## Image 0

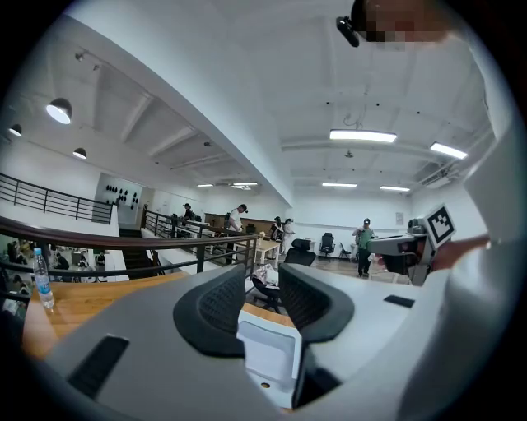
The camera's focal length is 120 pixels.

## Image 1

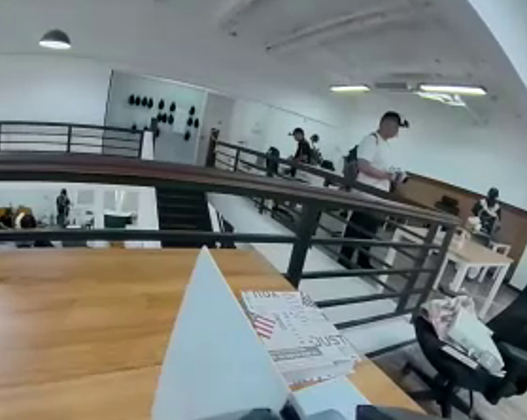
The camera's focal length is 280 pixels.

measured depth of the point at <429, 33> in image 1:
3.60 m.
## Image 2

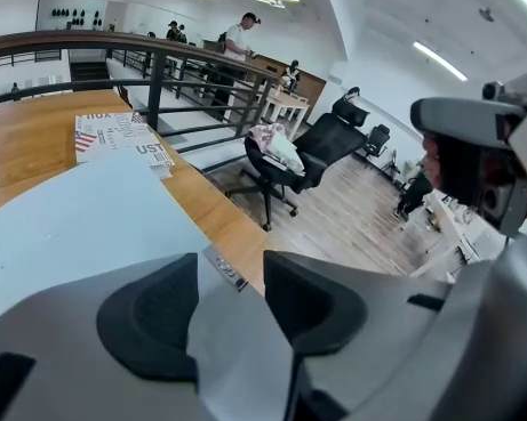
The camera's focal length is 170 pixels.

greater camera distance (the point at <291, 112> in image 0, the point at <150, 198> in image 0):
The point at <150, 198> in image 0.
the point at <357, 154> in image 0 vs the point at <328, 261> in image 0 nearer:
The point at <357, 154> in image 0.
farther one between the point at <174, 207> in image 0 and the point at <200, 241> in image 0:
The point at <174, 207> in image 0.
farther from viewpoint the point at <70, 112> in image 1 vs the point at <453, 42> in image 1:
The point at <70, 112> in image 1.
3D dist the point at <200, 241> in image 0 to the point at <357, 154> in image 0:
4.36 m.
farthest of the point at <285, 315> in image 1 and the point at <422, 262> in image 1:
The point at <422, 262> in image 1.
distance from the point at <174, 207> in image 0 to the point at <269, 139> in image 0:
6.45 m.
